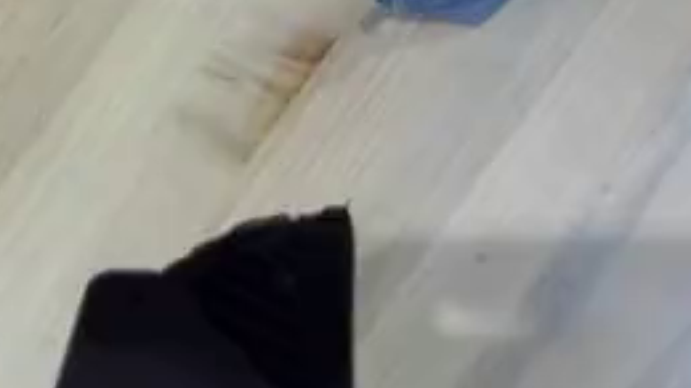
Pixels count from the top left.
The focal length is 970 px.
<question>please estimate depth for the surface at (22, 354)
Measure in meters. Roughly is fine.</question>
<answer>0.45 meters, roughly.</answer>
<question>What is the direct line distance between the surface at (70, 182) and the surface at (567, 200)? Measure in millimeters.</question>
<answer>The distance is about 231 millimeters.</answer>
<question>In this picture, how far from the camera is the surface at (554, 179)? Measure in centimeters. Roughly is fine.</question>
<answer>It's about 43 centimeters away.</answer>
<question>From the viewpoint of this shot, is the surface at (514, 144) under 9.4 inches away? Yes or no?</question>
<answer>no</answer>
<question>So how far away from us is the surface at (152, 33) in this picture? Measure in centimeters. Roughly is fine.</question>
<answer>Somewhere near 46 centimeters.</answer>
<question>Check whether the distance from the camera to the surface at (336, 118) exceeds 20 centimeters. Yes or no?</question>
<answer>yes</answer>
